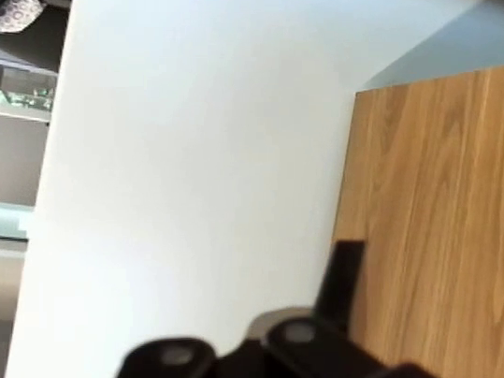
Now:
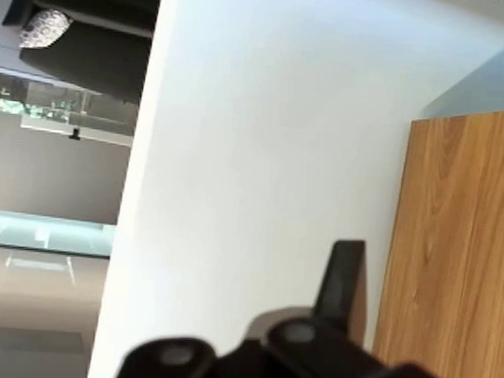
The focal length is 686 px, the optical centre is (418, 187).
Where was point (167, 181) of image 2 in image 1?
[82, 159]
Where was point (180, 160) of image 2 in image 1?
[95, 135]
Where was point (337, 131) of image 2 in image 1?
[273, 104]
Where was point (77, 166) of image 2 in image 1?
hidden
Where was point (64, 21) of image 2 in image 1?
[37, 5]
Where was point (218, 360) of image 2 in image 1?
on the gripper
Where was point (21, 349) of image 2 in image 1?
out of view
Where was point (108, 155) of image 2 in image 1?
hidden
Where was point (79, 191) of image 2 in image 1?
hidden
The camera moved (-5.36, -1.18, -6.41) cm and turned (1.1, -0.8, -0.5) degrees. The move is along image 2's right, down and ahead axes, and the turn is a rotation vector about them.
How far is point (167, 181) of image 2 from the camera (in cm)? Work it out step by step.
Same point in image 1: (82, 159)
Lens distortion: small
Corrected for the turn = (82, 159) rotated by (-1.1, 0.8, 0.5) degrees = (94, 169)
Parallax in x = 94 − 167 = -73 px
Pixels from centre = 94 − 418 = -324 px
Depth = (focal length × move right − pixels from centre × move ahead) ÷ parallax = (686 × (-5.36) − (-324) × (-6.41)) ÷ (-73) = (-3676.96 − 2076.84) ÷ (-73) = -5753.8 ÷ (-73) = 78.8 cm
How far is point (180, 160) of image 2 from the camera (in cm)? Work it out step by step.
Same point in image 1: (95, 135)
Lens distortion: small
Corrected for the turn = (95, 135) rotated by (-1.1, 0.8, 0.5) degrees = (107, 146)
Parallax in x = 107 − 180 = -73 px
Pixels from centre = 107 − 418 = -311 px
Depth = (focal length × move right − pixels from centre × move ahead) ÷ parallax = (686 × (-5.36) − (-311) × (-6.41)) ÷ (-73) = (-3676.96 − 1993.51) ÷ (-73) = -5670.47 ÷ (-73) = 77.7 cm
